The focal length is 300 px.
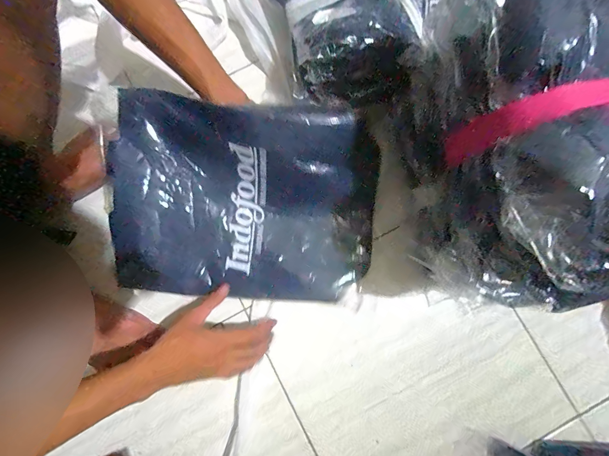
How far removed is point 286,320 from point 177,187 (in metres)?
0.279

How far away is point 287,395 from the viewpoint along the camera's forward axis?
0.478 metres

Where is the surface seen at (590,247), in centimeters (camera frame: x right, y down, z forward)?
(20.4, 1.4, 21.0)

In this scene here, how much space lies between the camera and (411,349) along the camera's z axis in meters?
0.496

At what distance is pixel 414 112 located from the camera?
0.412 m

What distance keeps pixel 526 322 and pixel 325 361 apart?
34.0 centimetres

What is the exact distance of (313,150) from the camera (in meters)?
0.435

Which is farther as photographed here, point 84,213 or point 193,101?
point 84,213

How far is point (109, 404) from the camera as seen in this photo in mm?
342

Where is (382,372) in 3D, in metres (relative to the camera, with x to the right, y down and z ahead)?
(0.130, 0.242, 0.494)

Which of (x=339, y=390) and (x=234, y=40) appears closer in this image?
(x=339, y=390)

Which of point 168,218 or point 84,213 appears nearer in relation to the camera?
point 168,218

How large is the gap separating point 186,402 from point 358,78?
0.574 metres

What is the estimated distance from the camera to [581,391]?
0.475 metres

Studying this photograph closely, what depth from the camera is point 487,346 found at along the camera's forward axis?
49.2cm

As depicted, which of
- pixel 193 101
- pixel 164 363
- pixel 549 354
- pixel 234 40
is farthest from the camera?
pixel 234 40

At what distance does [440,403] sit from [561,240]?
0.383 meters

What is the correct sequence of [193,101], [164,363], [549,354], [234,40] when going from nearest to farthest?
1. [164,363]
2. [193,101]
3. [549,354]
4. [234,40]

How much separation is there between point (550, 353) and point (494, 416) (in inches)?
5.45

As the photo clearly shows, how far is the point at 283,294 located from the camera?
18.82 inches

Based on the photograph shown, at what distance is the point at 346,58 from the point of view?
0.403 m

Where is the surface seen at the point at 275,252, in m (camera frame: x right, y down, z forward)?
(-0.048, 0.040, 0.491)

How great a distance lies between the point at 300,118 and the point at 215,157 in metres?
0.146
